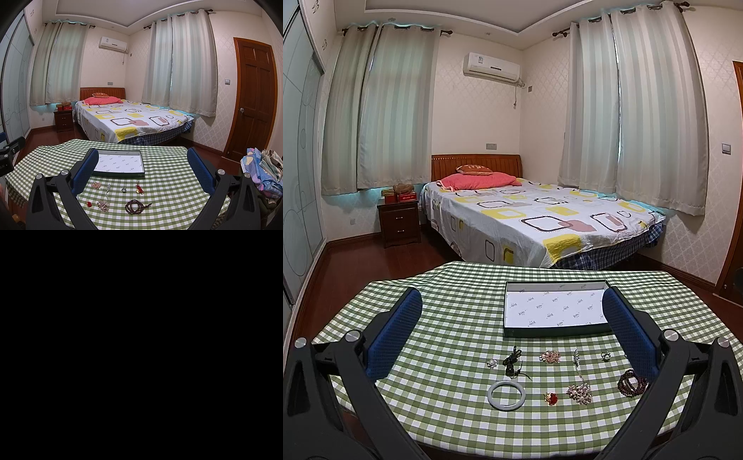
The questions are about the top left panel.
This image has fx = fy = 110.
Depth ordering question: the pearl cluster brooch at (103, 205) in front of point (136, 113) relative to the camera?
yes
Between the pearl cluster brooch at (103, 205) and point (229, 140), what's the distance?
about 1850mm
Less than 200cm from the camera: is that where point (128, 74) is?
no
